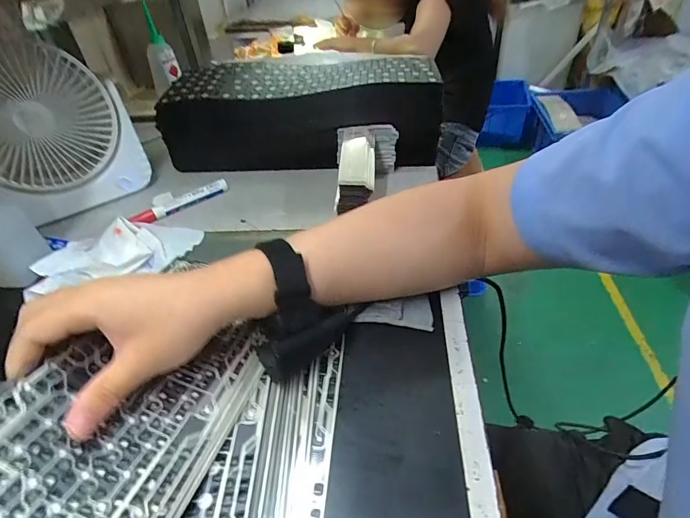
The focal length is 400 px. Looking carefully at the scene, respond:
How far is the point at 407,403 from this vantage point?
0.294 m

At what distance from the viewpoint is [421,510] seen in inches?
9.35

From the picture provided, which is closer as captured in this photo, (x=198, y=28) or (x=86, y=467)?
(x=86, y=467)

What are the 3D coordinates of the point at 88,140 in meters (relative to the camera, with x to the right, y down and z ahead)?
(-0.323, -0.149, 0.503)

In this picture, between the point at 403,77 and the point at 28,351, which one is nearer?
the point at 28,351

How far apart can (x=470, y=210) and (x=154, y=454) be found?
0.938 ft

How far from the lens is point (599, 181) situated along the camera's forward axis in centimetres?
25.1

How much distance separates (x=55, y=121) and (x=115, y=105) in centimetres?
6.9

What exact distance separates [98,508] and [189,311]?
0.377 ft

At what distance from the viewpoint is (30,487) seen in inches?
8.40

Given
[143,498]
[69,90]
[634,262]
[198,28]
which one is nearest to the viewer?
[143,498]

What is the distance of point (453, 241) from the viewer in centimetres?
33.0

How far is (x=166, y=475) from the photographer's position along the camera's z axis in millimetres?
240

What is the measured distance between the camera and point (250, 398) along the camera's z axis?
29.2 cm

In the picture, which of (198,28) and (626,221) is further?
(198,28)

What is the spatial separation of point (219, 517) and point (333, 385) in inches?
4.39

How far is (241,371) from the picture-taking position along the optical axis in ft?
1.004

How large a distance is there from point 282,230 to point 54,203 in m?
0.306

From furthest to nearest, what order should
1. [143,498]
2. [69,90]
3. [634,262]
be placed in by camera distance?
[69,90], [634,262], [143,498]

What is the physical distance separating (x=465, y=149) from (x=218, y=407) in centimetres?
121.2

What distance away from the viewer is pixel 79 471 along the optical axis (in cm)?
22.8

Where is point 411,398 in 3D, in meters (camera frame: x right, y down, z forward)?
(0.049, 0.103, 0.297)

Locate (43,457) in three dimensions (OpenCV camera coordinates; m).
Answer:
(-0.171, 0.112, 0.227)
